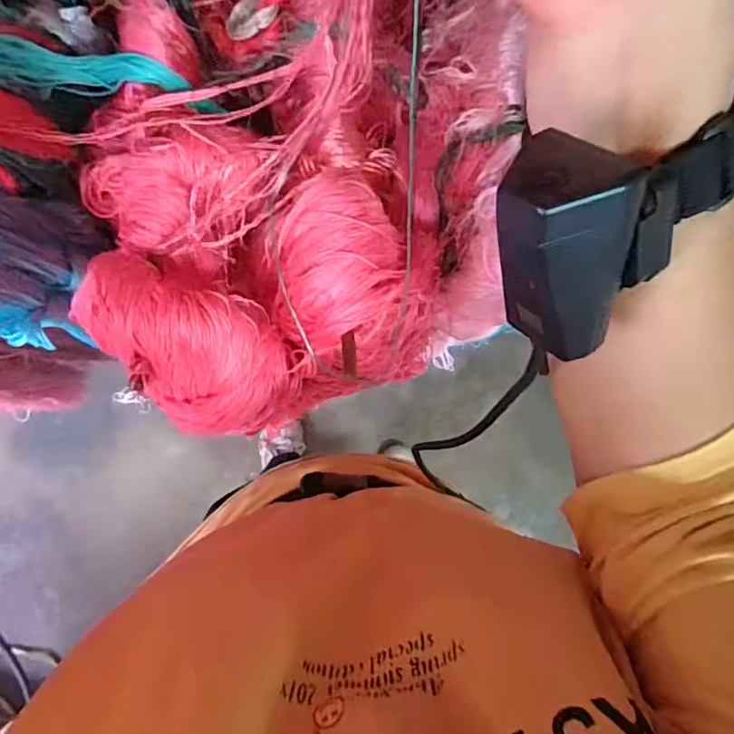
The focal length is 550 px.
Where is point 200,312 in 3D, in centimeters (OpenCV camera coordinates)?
(-8.0, -2.6, 26.5)

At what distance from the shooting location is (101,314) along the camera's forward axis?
0.263 meters

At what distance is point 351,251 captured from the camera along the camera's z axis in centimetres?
27.9

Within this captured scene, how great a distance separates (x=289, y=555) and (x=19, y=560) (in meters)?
1.306

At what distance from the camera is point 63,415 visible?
1252 millimetres

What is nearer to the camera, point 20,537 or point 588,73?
point 588,73

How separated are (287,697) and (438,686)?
0.059 m

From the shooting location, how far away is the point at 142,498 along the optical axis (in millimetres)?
1313

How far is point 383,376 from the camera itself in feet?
1.310

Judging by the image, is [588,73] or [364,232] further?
[364,232]

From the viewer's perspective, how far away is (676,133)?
0.163m

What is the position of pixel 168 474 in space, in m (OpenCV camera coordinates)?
(-0.473, 0.255, 1.316)

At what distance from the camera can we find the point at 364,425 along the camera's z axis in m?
1.372

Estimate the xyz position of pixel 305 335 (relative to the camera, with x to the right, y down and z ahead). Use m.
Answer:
(-0.033, -0.017, 0.301)

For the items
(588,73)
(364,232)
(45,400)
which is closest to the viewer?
(588,73)

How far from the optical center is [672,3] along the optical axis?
14.2cm

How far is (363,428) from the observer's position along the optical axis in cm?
137.1

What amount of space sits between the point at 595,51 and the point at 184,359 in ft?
0.695

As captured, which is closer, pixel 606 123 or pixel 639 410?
pixel 606 123

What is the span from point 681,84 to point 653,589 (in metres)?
0.175

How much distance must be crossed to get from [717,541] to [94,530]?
1.388m

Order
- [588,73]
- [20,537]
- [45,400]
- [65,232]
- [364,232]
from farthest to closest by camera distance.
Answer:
[20,537], [45,400], [65,232], [364,232], [588,73]

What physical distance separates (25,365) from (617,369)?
0.572 m
